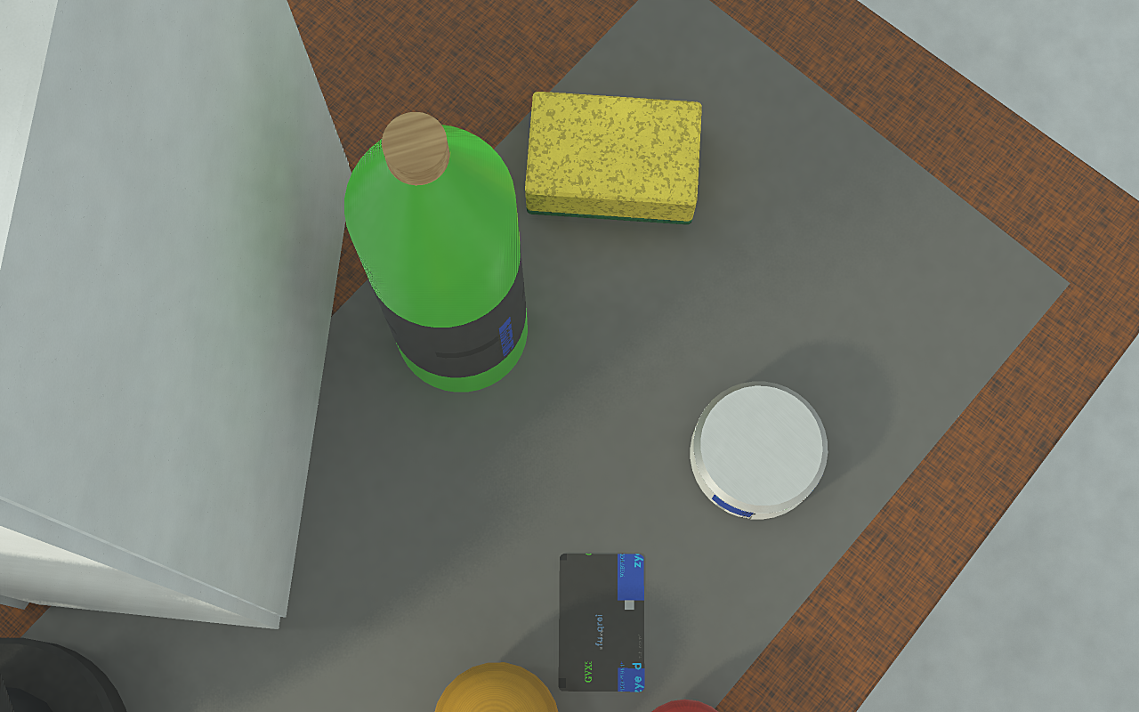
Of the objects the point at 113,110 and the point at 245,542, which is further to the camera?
the point at 245,542

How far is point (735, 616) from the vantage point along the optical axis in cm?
91.1

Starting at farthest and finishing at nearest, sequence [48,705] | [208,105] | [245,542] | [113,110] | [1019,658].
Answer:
1. [1019,658]
2. [48,705]
3. [245,542]
4. [208,105]
5. [113,110]

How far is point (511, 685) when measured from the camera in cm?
83.8

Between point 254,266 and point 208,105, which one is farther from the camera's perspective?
point 254,266

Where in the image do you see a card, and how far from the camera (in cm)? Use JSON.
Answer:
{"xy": [601, 622], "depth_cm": 90.9}

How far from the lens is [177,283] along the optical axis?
24.14 inches

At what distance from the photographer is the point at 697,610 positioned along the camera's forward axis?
2.991 ft

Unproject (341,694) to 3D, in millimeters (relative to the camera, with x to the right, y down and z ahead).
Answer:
(-143, 212, 898)

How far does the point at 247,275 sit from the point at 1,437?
0.955 feet

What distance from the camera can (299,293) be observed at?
33.69 inches

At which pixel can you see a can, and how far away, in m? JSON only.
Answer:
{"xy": [758, 449], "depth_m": 0.903}

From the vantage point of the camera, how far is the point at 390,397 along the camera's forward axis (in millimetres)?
947

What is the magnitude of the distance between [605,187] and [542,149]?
49mm

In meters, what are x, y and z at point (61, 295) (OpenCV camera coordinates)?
(-0.172, -0.021, 0.485)

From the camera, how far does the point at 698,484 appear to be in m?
0.926

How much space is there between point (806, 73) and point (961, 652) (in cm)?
77.2

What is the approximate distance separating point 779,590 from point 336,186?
0.388 metres

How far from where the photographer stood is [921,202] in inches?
38.69
